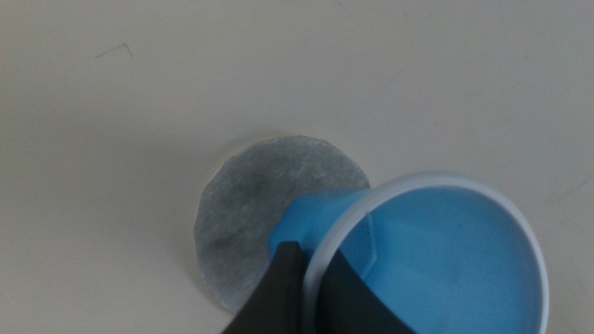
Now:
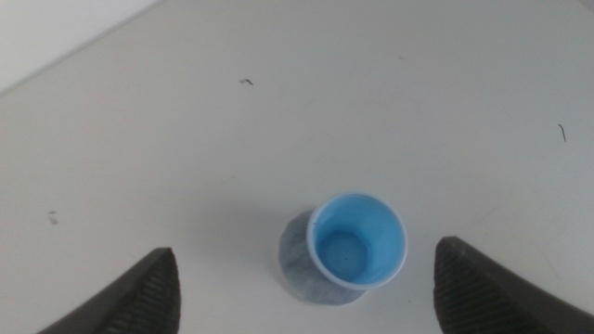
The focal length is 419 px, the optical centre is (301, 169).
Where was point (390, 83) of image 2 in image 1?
out of view
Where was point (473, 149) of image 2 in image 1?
[562, 57]
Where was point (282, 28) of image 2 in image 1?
out of view
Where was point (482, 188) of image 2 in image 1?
[561, 127]
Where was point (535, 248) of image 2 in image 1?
out of view
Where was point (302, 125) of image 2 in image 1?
out of view
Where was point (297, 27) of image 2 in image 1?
out of view
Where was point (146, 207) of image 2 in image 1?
out of view
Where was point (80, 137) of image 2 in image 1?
out of view
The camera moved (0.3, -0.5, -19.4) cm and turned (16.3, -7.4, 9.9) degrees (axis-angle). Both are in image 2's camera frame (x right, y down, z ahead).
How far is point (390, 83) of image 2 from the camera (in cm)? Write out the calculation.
Match in image 1: out of view, so can't triangulate
Depth ≈ 47.4 cm
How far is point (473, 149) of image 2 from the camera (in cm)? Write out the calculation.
Match in image 1: (562, 57)
Lens distortion: small
Without the rotation = (562, 57) rotated by (-16.3, 7.4, -9.9) degrees = (613, 125)
Parallax in x = 613 − 473 = 140 px
Pixels from centre = 613 − 301 = 312 px
Depth = (focal length × move right − pixels from centre × move ahead) ÷ parallax = (419 × 0.3 − 312 × (-19.4)) ÷ 140 = (125.7 − (-6052.8)) ÷ 140 = 6178.5 ÷ 140 = 44.1 cm
